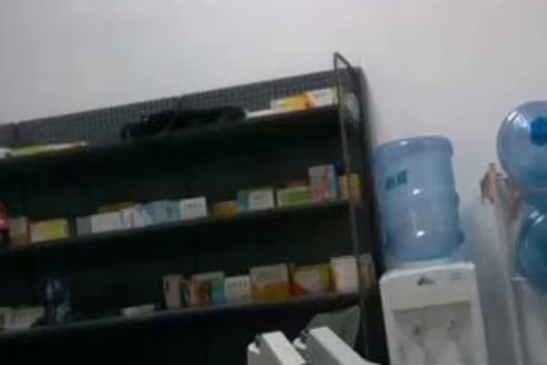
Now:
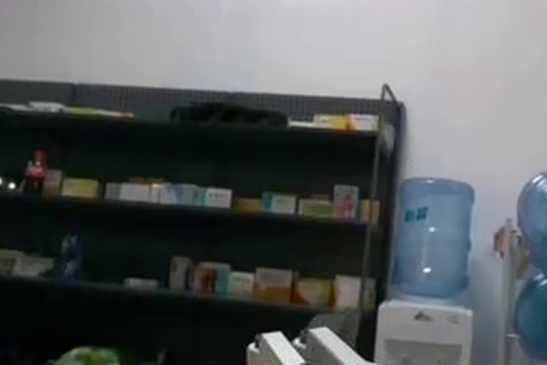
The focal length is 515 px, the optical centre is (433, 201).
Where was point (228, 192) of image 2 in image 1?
[201, 200]
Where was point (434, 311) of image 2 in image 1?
[435, 272]
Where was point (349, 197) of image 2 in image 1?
[326, 177]
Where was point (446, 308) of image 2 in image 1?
[447, 266]
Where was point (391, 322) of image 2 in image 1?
[395, 292]
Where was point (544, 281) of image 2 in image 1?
[540, 218]
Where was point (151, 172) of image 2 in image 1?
[119, 197]
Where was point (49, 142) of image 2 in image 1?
[4, 191]
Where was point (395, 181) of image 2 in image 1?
[368, 150]
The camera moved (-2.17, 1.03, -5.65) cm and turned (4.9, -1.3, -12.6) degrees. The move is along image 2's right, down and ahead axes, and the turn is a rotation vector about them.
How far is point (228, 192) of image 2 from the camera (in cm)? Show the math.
Match in image 1: (201, 200)
Lens distortion: small
Without the rotation = (201, 200) rotated by (-4.9, 1.3, 12.6) degrees = (216, 195)
Shift in x = 216 - 228 = -12 px
Pixels from centre = 216 - 433 = -217 px
Depth = (focal length × move right - pixels from centre × move ahead) / shift = (515 × (-2.17) - (-217) × (-5.65)) / (-12) = (-1117.55 - 1226.05) / (-12) = -2343.6 / (-12) = 195.3 cm
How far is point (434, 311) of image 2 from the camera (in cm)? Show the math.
Match in image 1: (435, 272)
Lens distortion: small
Without the rotation = (435, 272) rotated by (-4.9, 1.3, 12.6) degrees = (426, 317)
Shift in x = 426 - 434 = -8 px, too small to triangulate
Depth by eye ≈ 160.1 cm
